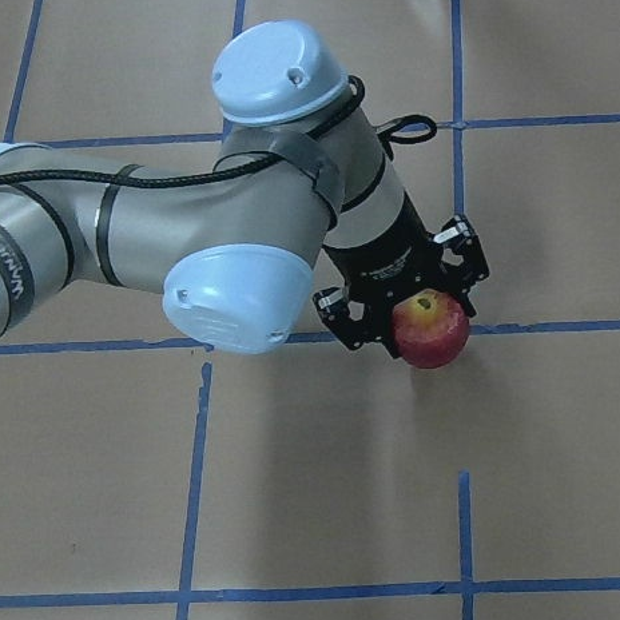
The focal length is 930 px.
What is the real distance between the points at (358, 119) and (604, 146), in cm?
43.3
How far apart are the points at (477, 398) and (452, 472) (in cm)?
7.3
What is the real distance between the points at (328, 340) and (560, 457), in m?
0.24
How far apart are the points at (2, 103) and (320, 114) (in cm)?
64.4
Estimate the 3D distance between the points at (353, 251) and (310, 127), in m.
0.13
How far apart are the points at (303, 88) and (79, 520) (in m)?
0.48
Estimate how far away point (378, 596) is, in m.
0.79
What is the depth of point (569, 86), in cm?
99.3
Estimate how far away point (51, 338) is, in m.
0.90
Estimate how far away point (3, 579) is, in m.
0.81
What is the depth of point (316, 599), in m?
0.79
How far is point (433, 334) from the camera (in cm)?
79.3
